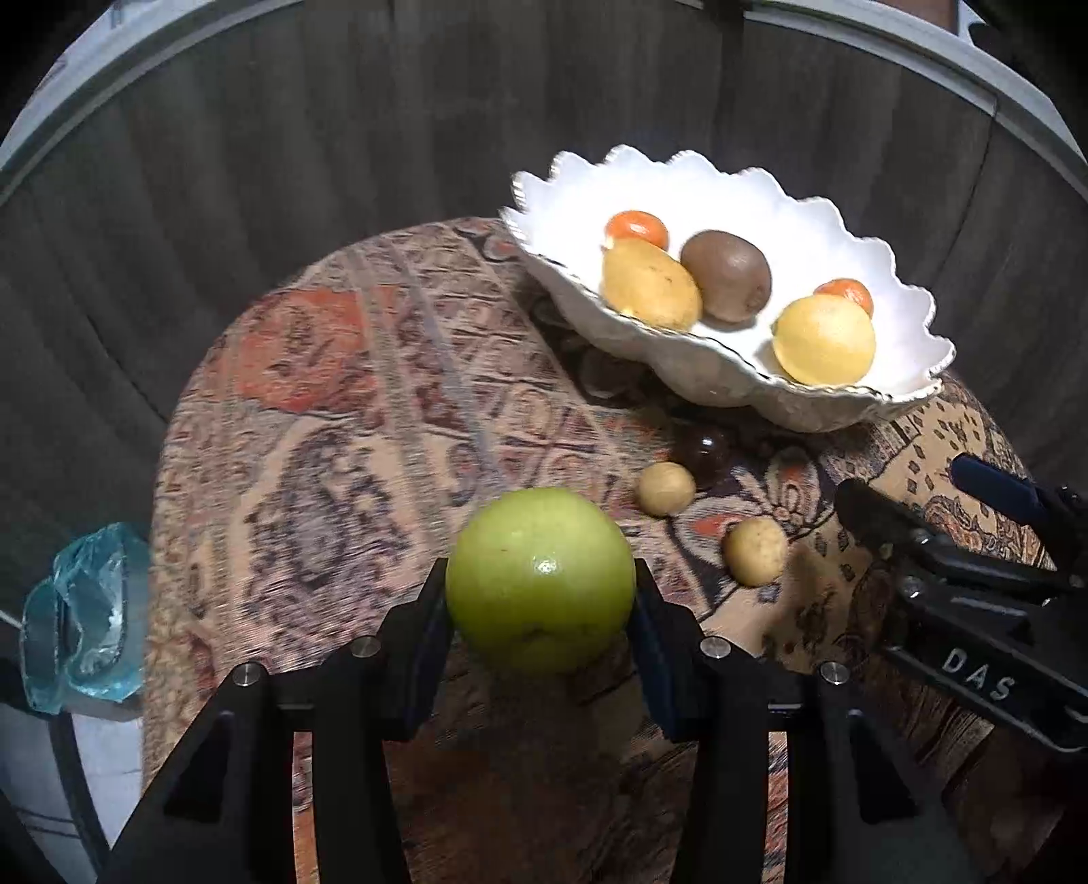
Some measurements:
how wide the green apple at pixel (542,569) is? About 4.4 cm.
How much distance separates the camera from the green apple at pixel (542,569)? Roughly 8.6 cm.
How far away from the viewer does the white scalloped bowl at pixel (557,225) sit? The camera is 23.2 cm from the white scalloped bowl at pixel (557,225).
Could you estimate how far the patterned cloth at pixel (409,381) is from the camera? Approximately 20.5 cm.
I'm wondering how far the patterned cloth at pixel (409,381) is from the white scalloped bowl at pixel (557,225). roughly 13.5 cm
